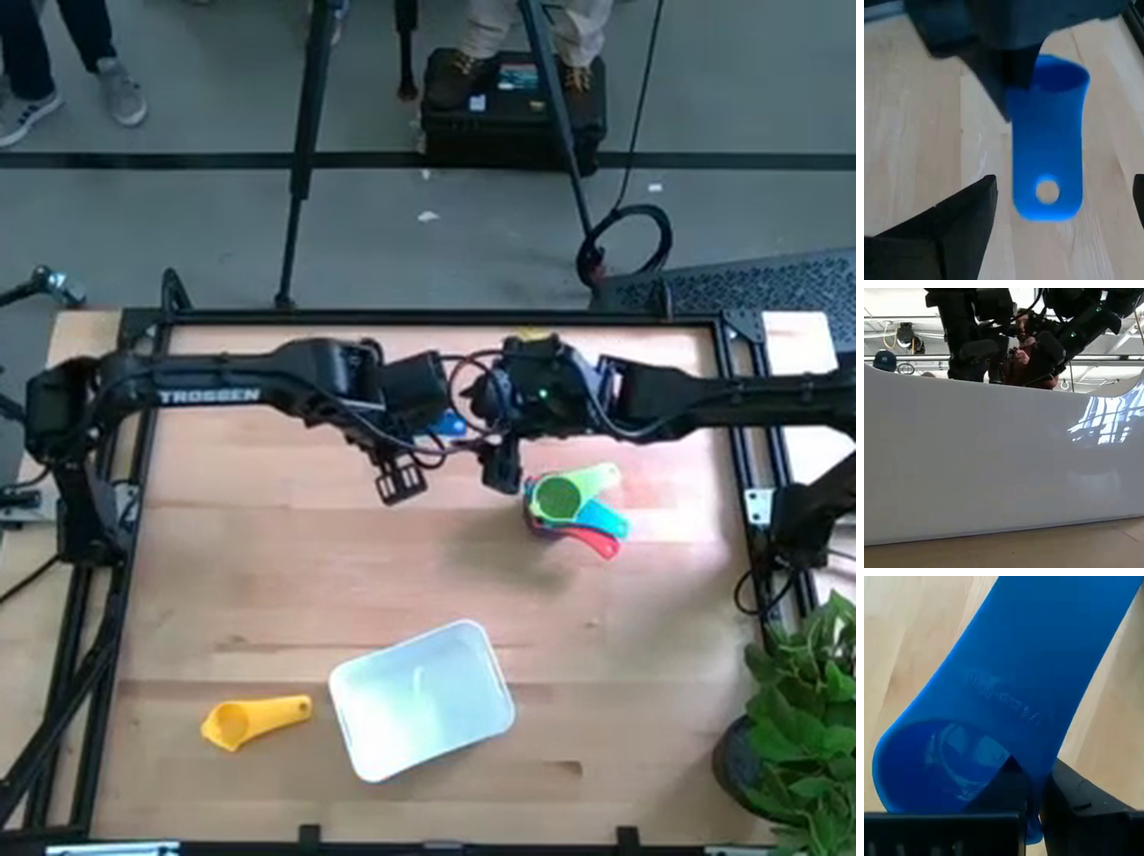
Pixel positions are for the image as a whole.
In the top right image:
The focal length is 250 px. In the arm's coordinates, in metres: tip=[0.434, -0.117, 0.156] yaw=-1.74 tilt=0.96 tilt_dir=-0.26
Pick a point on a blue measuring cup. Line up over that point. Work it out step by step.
Blue measuring cup: at (1047, 132)
Where the gripper would land: (1061, 188)
Gap right in the image ≈ -0.006 m
Gap up in the image ≈ 0.033 m
Image right, in the arm's axes = (cos(yaw), sin(yaw)) = (cos(-1.74), sin(-1.74)) = (-0.168, -0.986)
Image up, in the arm's axes = (-sin(yaw), cos(yaw)) = (0.986, -0.168)
Move = gap right · image right + gap up · image up = -0.006 · (-0.168, -0.986) + 0.033 · (0.986, -0.168) = (0.034, 0.000) m
New position = tip + move = (0.434, -0.117) + (0.034, 0.000) = (0.468, -0.117) m
Distance to move = √(0.034² + 0.000²) = 0.034 m
Lined up before the move (within 0.02 m)? 0.034 ≥ 0.02, so no
